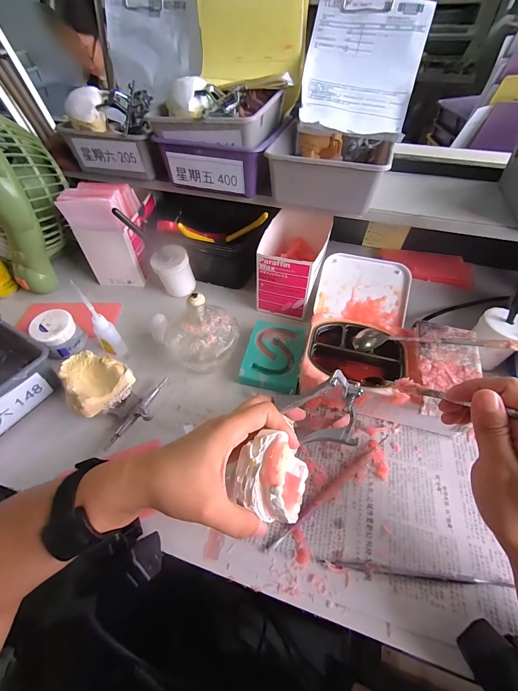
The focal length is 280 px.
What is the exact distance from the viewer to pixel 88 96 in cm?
40.9

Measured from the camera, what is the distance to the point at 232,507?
0.201 metres

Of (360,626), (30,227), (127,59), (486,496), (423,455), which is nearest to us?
(486,496)

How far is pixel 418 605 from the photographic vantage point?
237mm

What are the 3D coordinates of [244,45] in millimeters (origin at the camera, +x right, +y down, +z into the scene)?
(-21, -451, 427)

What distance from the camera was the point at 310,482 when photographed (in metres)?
0.297

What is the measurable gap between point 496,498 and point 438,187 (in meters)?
0.435

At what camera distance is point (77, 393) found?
30.9 cm

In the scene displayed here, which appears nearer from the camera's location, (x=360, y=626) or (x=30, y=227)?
(x=360, y=626)

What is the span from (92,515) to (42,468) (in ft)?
0.428

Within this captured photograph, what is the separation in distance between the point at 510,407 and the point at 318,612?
22.1cm

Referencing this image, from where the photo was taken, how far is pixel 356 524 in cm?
27.4

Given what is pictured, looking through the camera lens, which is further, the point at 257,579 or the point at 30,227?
the point at 30,227

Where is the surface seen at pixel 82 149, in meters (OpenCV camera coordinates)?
(-0.281, -0.312, 0.451)

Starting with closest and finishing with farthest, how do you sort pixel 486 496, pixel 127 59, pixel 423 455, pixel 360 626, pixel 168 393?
pixel 486 496 < pixel 360 626 < pixel 423 455 < pixel 168 393 < pixel 127 59

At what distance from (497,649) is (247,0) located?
0.746 m

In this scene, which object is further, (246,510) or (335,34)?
(335,34)

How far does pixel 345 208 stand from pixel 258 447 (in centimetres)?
37.0

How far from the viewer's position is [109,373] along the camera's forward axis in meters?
0.325

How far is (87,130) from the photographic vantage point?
423 mm

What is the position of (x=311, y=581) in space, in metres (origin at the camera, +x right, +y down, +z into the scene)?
(0.045, 0.206, 0.247)

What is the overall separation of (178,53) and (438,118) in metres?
0.676

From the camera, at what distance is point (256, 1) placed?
1.311ft
